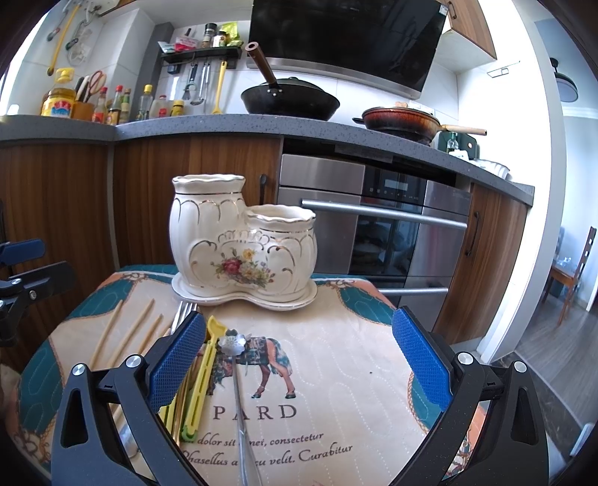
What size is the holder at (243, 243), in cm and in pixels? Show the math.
True span ≈ 13.9 cm
Edge pixels: (243, 176), (243, 299)
Span in the image = 299 - 176 = 123 px
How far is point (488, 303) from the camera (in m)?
0.733
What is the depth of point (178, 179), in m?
0.212
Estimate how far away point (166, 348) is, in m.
0.073
